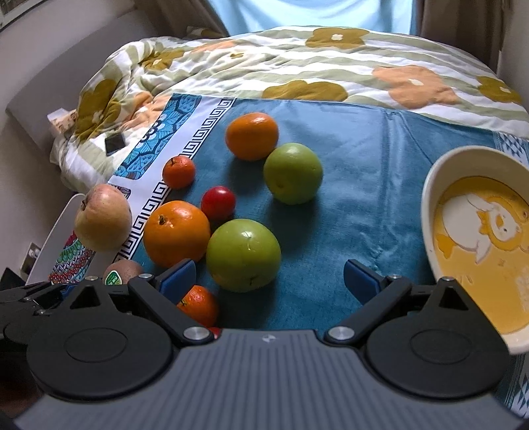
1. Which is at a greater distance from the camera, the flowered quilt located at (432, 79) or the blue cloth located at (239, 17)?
blue cloth
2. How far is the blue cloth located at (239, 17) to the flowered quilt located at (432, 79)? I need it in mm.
1274
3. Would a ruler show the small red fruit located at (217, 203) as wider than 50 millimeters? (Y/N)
N
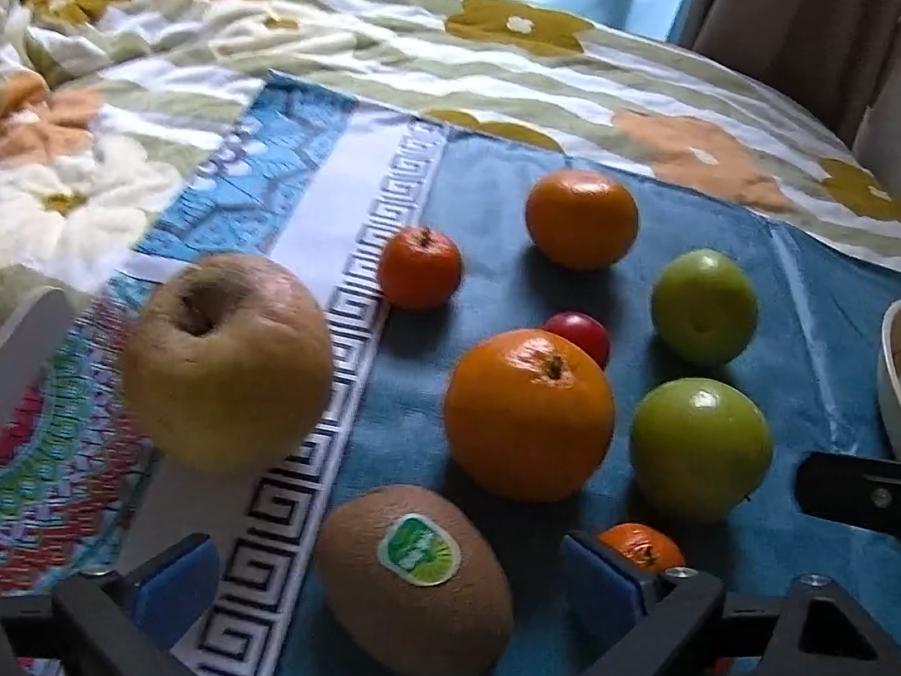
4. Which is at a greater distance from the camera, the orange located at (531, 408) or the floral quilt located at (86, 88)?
floral quilt
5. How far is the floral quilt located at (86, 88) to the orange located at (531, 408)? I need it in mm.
916
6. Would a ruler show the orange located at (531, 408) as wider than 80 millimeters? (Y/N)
N
